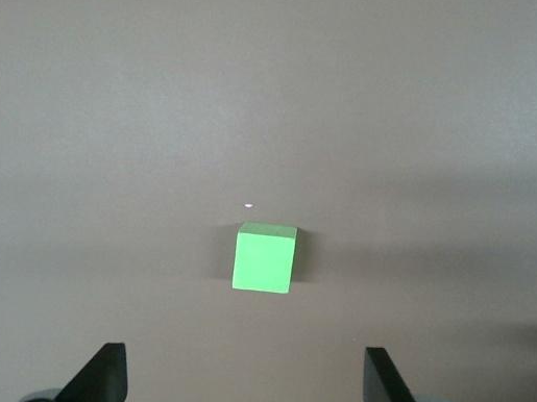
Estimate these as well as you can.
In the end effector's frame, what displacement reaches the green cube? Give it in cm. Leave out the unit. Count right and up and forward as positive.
+0.3, +0.8, +25.0
